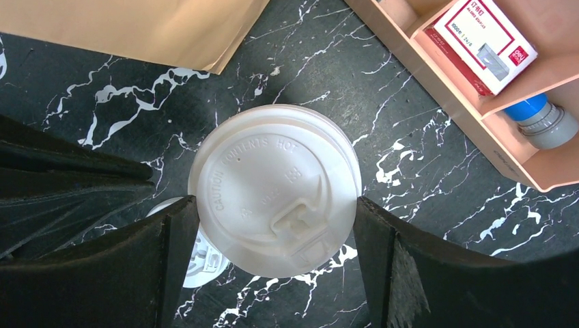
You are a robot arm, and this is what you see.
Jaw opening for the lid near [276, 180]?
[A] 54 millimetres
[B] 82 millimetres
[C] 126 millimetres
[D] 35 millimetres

[B]

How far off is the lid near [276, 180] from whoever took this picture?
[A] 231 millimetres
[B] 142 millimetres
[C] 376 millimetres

[B]

